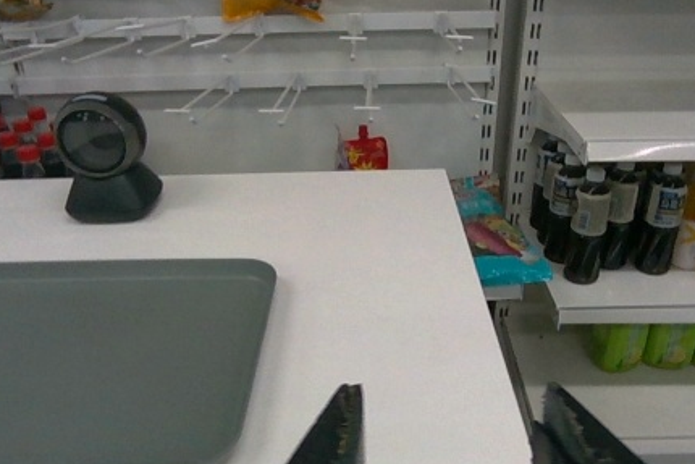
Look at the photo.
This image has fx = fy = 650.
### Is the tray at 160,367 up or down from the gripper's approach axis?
down

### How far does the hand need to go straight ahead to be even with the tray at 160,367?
29.9 cm

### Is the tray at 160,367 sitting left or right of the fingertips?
left

